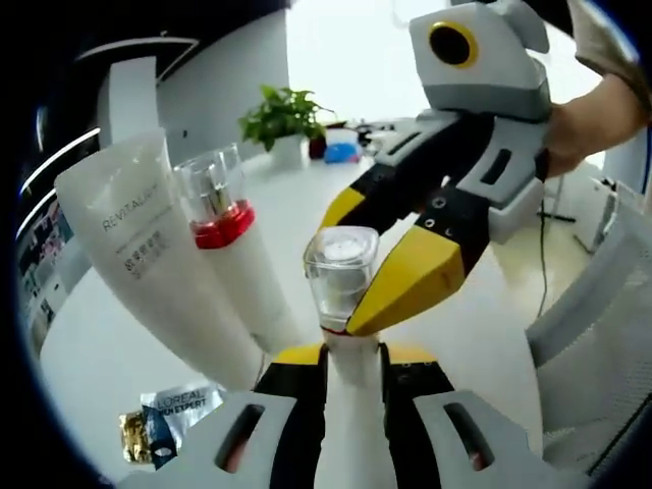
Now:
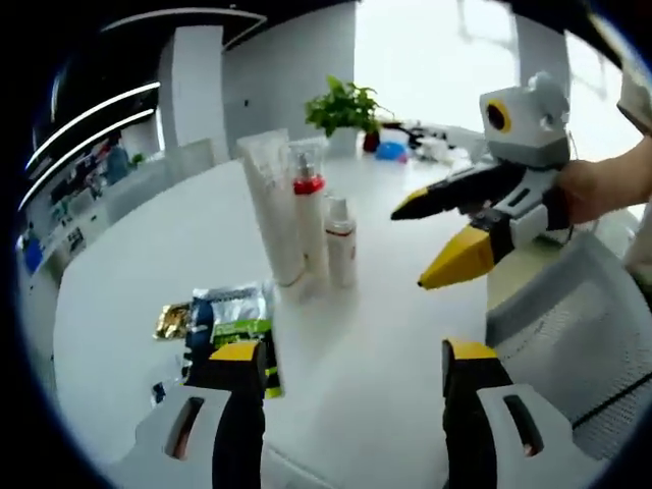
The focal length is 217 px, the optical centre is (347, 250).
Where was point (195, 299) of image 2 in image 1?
[144, 407]
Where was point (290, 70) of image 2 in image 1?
[224, 92]
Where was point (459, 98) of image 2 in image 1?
[400, 87]
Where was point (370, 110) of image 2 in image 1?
[310, 113]
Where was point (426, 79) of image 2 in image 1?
[363, 75]
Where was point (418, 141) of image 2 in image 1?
[367, 137]
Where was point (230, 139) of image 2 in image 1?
hidden
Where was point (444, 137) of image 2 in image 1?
[392, 128]
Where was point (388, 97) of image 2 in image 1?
[326, 100]
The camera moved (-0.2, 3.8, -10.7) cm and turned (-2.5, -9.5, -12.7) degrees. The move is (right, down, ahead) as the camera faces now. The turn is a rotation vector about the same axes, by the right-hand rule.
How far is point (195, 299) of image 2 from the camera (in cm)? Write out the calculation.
In image 1: (144, 407)
Lens distortion: too large to triangulate
Depth by eye ≈ 24.2 cm
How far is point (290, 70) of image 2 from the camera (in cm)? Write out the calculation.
In image 1: (224, 92)
Lens distortion: too large to triangulate
Depth by eye ≈ 191.7 cm
